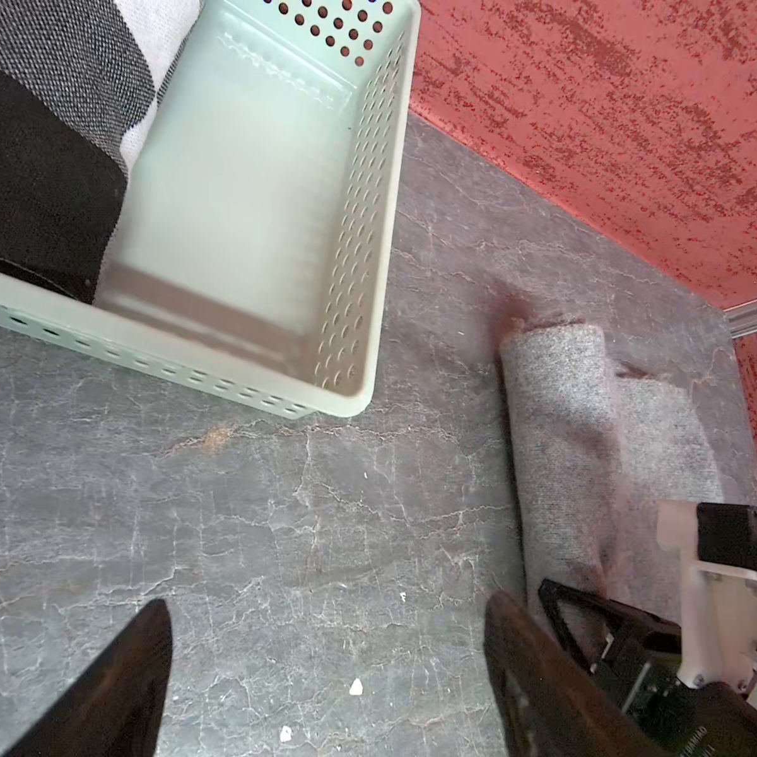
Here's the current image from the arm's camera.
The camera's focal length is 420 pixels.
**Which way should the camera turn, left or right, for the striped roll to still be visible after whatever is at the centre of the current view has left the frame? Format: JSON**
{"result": "left"}

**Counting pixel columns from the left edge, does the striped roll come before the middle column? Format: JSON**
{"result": "yes"}

